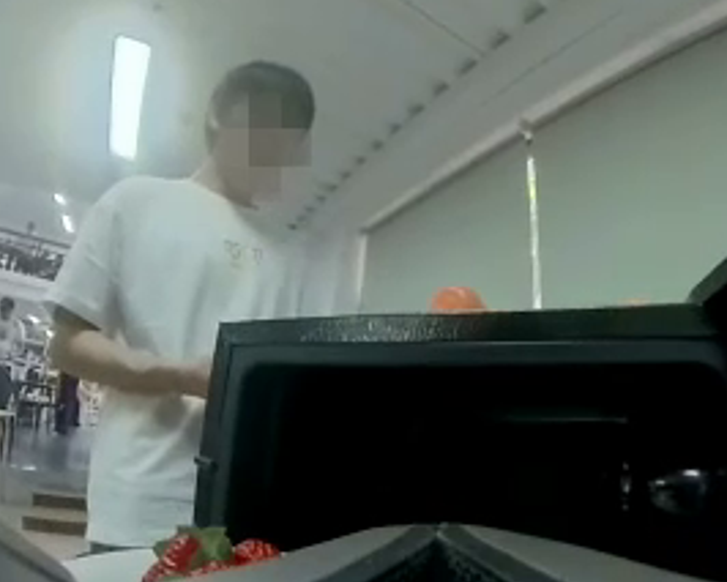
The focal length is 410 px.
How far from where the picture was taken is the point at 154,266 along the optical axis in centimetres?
62.4

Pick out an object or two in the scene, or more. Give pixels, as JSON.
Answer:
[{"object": "dark fridge", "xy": [482, 427]}]

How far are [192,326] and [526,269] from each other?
1.55 meters

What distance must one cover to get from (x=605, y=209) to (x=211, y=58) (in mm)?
2161

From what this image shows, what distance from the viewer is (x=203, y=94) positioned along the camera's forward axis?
2420 mm

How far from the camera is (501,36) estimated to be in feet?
6.00

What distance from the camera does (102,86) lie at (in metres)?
2.33

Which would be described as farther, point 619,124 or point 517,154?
point 517,154

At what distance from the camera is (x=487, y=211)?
2111 mm

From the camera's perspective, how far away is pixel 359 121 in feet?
8.43

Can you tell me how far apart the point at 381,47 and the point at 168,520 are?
2203 millimetres

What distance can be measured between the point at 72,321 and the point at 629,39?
198.8cm

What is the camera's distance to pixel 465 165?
2.31 m

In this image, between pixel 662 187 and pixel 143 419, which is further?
pixel 662 187

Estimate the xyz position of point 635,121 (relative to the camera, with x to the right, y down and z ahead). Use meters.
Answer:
(1.088, -0.724, 1.430)

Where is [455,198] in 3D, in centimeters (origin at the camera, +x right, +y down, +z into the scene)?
(52.8, -55.4, 238.6)

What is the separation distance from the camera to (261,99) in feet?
2.20

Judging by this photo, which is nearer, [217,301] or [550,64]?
[217,301]
